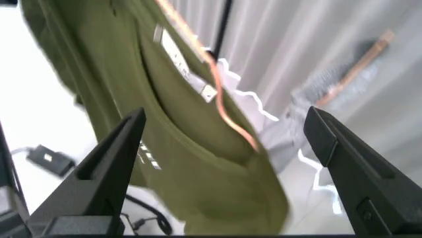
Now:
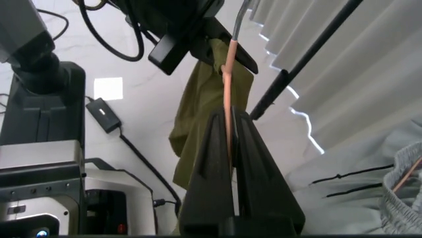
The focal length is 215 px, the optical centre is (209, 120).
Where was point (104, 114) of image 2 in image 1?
[51, 159]
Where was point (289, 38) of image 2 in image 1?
[212, 27]
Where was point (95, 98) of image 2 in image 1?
[34, 147]
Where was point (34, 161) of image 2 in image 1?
out of view
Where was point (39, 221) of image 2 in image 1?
out of view
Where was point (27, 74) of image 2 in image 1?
out of view
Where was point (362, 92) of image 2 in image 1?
[288, 53]
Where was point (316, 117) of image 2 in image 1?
[261, 90]
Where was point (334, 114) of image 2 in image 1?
[274, 81]
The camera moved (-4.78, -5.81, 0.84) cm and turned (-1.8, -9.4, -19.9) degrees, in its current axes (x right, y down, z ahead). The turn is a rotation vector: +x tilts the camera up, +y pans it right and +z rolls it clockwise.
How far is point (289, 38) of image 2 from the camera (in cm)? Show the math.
Match in image 1: (212, 27)
Lens distortion: small
With the camera's turn undone = (212, 27) rotated by (1.8, 9.4, 19.9) degrees = (282, 29)
Disparity in y = 29 − 38 = -9 px, too small to triangulate
Estimated depth ≈ 148.1 cm
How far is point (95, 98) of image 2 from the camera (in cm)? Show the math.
Match in image 1: (34, 147)
Lens distortion: small
With the camera's turn undone = (34, 147) rotated by (1.8, 9.4, 19.9) degrees = (88, 89)
Disparity in y = 89 − 98 = -9 px, too small to triangulate
Estimated depth ≈ 127.7 cm
